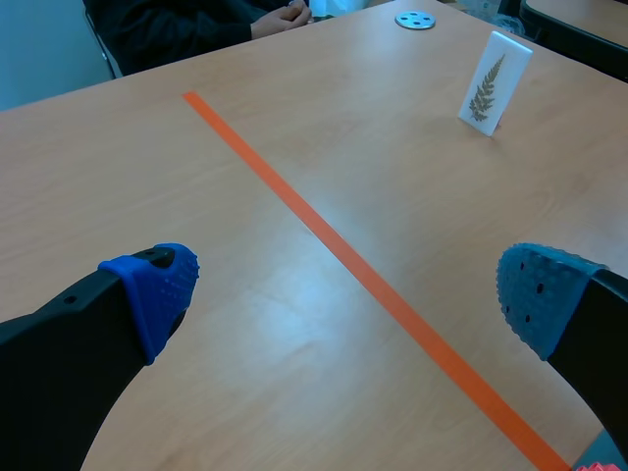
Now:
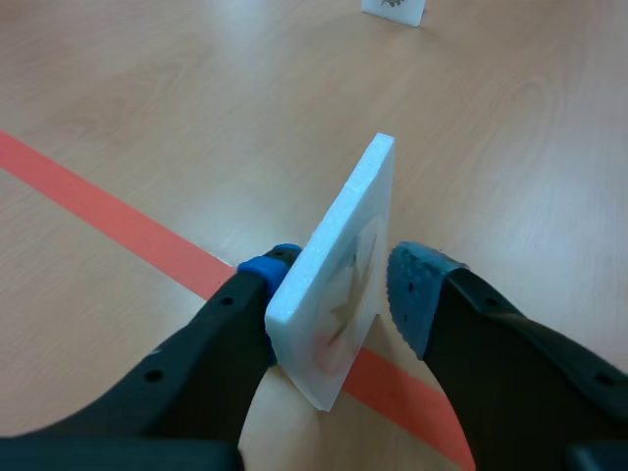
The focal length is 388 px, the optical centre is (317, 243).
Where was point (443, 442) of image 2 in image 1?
[414, 334]
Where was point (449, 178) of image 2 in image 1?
[467, 231]
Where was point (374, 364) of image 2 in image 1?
[395, 298]
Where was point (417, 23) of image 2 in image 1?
[490, 133]
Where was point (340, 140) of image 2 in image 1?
[416, 195]
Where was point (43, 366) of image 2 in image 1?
[259, 255]
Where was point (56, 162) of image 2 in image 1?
[271, 167]
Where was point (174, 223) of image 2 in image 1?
[322, 213]
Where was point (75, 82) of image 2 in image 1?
[284, 125]
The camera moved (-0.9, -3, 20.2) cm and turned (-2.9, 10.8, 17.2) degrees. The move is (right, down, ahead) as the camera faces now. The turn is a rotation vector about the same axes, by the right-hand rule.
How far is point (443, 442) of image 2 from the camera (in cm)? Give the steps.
Match in image 1: (414, 334)
Lens distortion: small
With the camera's turn undone = (414, 334) rotated by (2.9, -10.8, -17.2) degrees = (358, 290)
Parallax in y = 290 - 442 = -152 px
Pixels from centre = 290 - 243 = 47 px
Depth = (focal length · move down - pixels from centre · move ahead) / parallax = (388 · (-3) - 47 · 20.2) / (-152) = (-1164 - 949.4) / (-152) = -2113.4 / (-152) = 13.9 cm
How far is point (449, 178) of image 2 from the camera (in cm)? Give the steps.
Match in image 1: (467, 231)
Lens distortion: small
With the camera's turn undone = (467, 231) rotated by (2.9, -10.8, -17.2) degrees = (377, 181)
Parallax in x = 377 - 449 = -72 px
Pixels from centre = 377 - 317 = 60 px
Depth = (focal length · move right - pixels from centre · move ahead) / parallax = (388 · (-0.9) - 60 · 20.2) / (-72) = (-349.2 - 1212) / (-72) = -1561.2 / (-72) = 21.7 cm
